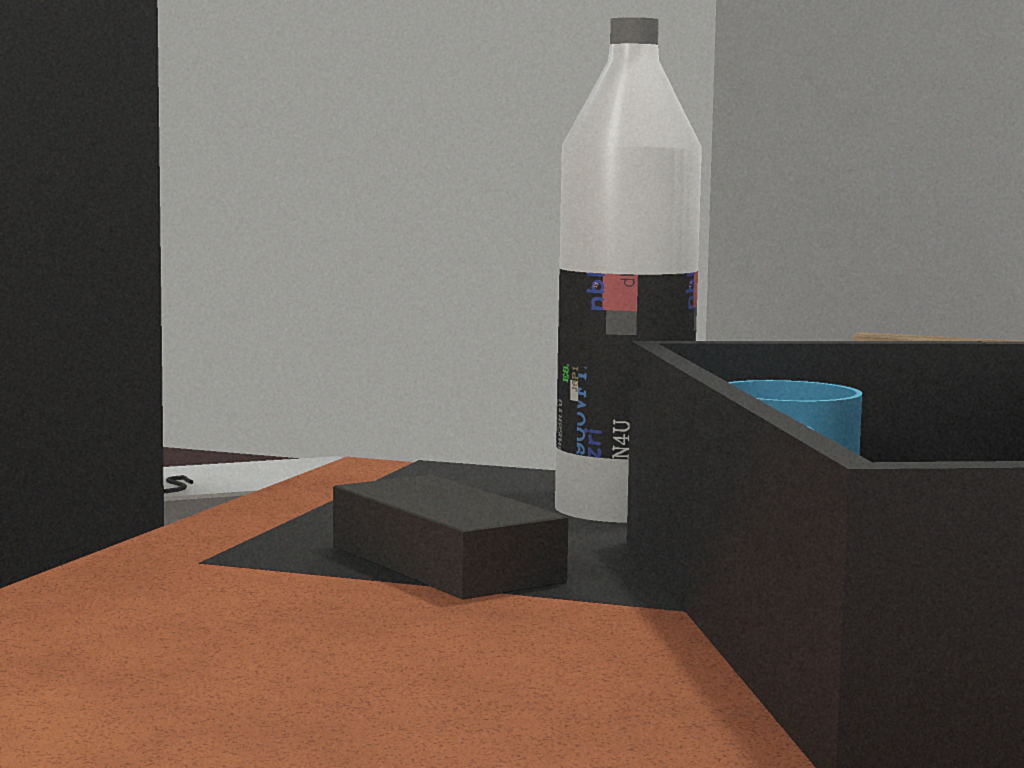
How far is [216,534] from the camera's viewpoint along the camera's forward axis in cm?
103.3

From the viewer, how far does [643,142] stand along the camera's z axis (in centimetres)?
105.0

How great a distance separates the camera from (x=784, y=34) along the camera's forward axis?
5.609m

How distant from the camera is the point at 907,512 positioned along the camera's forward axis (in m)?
0.624

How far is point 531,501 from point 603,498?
7.4 centimetres

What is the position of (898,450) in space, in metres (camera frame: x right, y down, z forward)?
(0.229, 0.039, 1.029)

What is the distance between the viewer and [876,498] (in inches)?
24.50

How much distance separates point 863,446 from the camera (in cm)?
102.6

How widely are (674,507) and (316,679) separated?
0.231 meters

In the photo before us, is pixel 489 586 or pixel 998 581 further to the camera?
pixel 489 586

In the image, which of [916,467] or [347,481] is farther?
[347,481]

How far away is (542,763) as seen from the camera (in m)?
0.660

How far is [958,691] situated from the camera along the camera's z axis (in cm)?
63.7

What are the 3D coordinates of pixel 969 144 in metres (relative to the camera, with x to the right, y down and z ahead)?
(1.265, -0.662, 4.795)

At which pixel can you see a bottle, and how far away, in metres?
[620,261], 1.059 metres

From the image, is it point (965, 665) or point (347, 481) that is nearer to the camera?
point (965, 665)

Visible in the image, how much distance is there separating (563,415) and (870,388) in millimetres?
195

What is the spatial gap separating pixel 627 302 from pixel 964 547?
0.456 metres
